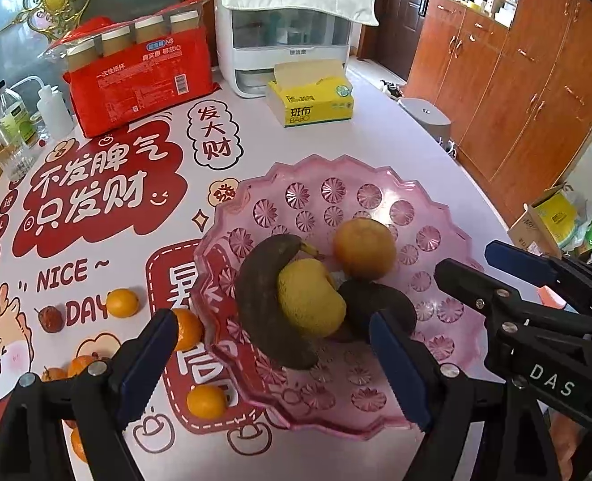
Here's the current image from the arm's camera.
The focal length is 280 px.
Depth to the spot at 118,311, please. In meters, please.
0.228 m
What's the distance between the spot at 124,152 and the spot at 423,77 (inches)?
83.1 in
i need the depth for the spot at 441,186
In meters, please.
0.400 m
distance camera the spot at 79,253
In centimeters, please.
27.5 cm
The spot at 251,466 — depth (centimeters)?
18.3 cm
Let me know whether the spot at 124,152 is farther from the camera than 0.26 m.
yep
